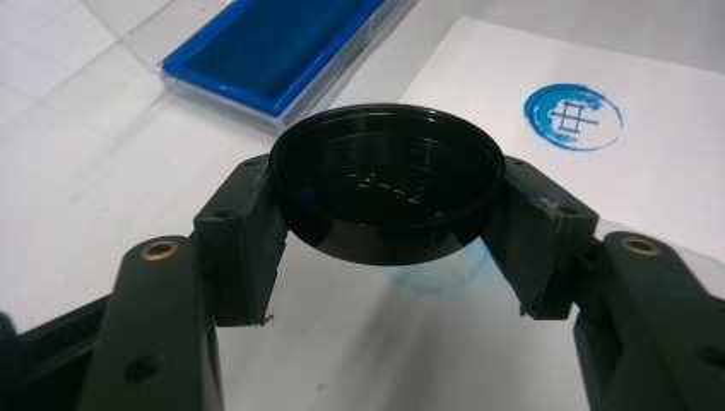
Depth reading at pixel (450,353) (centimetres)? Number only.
12.5
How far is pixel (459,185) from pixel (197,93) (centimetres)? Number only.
16.5
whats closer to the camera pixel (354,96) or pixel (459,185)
pixel (459,185)
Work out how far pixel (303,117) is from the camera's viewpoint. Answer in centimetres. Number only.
18.7
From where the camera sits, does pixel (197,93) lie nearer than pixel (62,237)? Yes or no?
No
